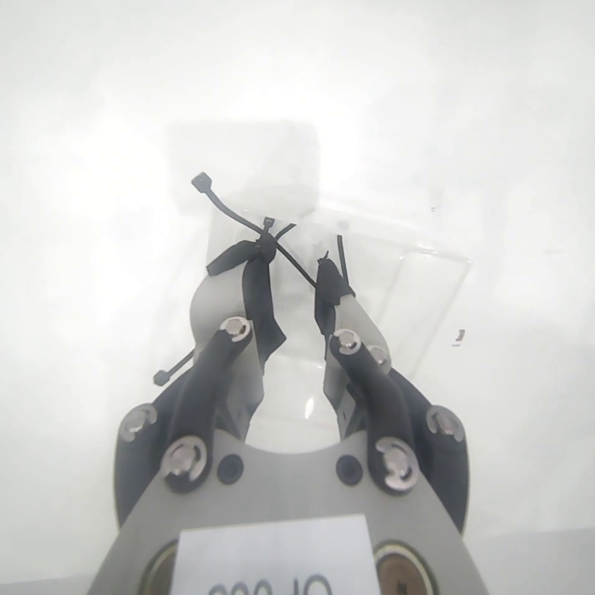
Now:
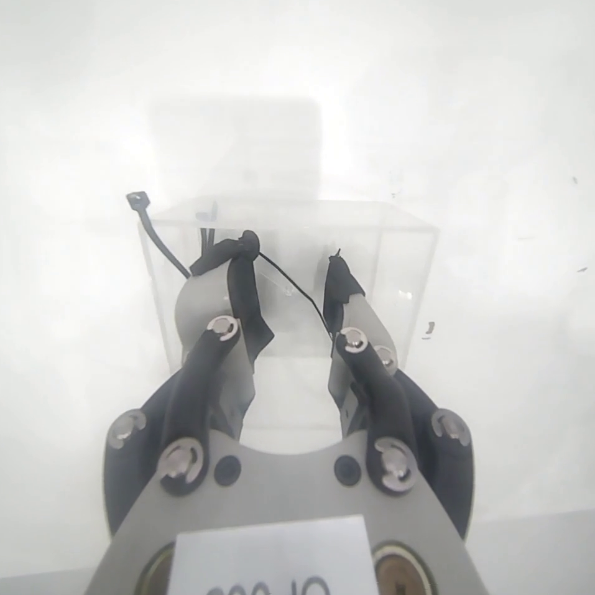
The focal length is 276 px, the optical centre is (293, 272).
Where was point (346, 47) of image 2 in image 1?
[399, 78]
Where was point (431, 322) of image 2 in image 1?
[461, 330]
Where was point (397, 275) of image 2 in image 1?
[432, 284]
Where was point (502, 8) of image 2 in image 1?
[538, 48]
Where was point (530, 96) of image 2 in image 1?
[561, 124]
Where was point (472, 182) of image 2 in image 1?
[506, 199]
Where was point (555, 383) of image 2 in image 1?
[578, 393]
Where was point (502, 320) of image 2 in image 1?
[529, 329]
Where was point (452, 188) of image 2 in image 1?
[487, 204]
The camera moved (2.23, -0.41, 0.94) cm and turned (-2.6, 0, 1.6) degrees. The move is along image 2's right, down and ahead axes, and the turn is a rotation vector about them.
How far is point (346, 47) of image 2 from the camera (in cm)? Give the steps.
In image 1: (399, 78)
Lens distortion: small
Without the rotation = (399, 78) rotated by (2.6, 0, -1.6) degrees = (397, 56)
Parallax in x = 397 - 346 = 51 px
Pixels from centre = 397 - 293 = 104 px
Depth = (focal length · move right - pixels from centre · move ahead) / parallax = (276 · 2.23 - 104 · 0.94) / 51 = (615.48 - 97.76) / 51 = 517.72 / 51 = 10.2 cm
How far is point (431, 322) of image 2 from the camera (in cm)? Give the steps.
In image 1: (461, 330)
Lens distortion: small
Without the rotation = (461, 330) rotated by (2.6, 0, -1.6) degrees = (461, 312)
Parallax in x = 461 - 431 = 30 px
Pixels from centre = 461 - 293 = 168 px
Depth = (focal length · move right - pixels from centre · move ahead) / parallax = (276 · 2.23 - 168 · 0.94) / 30 = (615.48 - 157.92) / 30 = 457.56 / 30 = 15.3 cm
